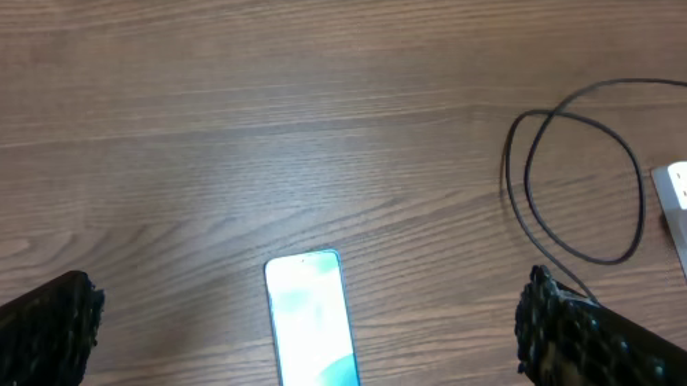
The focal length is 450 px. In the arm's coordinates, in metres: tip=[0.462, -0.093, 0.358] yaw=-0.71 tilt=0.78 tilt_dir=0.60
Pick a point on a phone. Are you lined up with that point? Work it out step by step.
Phone: at (302, 276)
Spot straight below the gripper: (221, 276)
Error right in the image ≈ 0.079 m
Error up in the image ≈ 0.000 m
Image right, in the arm's axes = (cos(yaw), sin(yaw)) = (cos(-0.71), sin(-0.71)) = (0.758, -0.652)
Image up, in the arm's axes = (-sin(yaw), cos(yaw)) = (0.652, 0.758)
Move = error right × image right + error up × image up = 0.079 × (0.758, -0.652) + 0.000 × (0.652, 0.758) = (0.060, -0.052) m
Goal = tip + move = (0.462, -0.093) + (0.060, -0.052) = (0.522, -0.145) m
Length of the move = √(0.060² + (-0.052)²) = 0.079 m
Lined up (within 0.02 m)? 0.079 ≥ 0.02, so no
